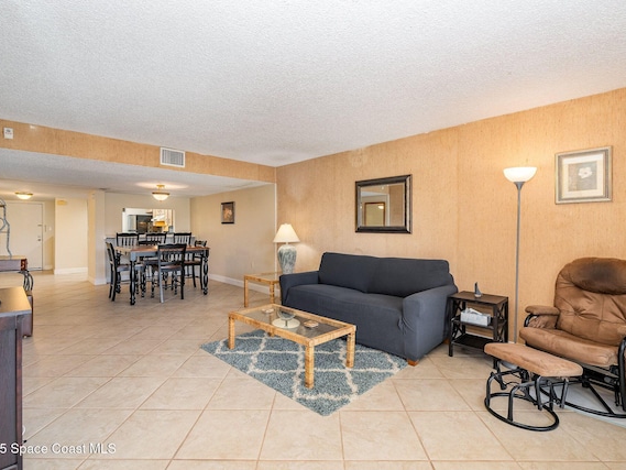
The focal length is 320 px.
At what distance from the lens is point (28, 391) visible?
2351 millimetres

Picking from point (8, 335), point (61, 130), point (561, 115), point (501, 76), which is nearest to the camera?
point (8, 335)

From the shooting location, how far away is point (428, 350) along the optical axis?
2.89 metres

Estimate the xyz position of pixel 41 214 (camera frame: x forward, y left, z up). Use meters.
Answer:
(9.03, 7.59, 0.58)

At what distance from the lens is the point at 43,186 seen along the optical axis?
245 inches

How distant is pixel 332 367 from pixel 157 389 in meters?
1.36

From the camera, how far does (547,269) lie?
286 cm

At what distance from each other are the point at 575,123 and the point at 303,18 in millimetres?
2520

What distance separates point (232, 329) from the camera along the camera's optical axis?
10.3 ft

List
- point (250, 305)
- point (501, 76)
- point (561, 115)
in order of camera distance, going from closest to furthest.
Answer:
point (501, 76), point (561, 115), point (250, 305)

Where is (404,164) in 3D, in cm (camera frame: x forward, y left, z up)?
(390, -112, 87)

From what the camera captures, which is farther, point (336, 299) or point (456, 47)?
point (336, 299)

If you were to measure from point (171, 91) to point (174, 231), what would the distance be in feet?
20.3

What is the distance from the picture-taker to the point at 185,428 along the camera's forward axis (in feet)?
6.29

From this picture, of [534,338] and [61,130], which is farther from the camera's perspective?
[61,130]

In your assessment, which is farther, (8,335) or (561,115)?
(561,115)

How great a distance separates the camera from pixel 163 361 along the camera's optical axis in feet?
9.43

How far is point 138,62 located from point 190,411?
7.69 feet

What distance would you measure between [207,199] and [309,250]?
3.87m

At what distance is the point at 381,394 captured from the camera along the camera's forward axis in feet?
7.54

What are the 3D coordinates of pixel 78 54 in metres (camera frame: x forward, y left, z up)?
(2.07, 1.50, 1.16)

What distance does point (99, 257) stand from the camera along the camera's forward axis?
22.8 ft

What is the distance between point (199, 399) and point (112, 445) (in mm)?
563
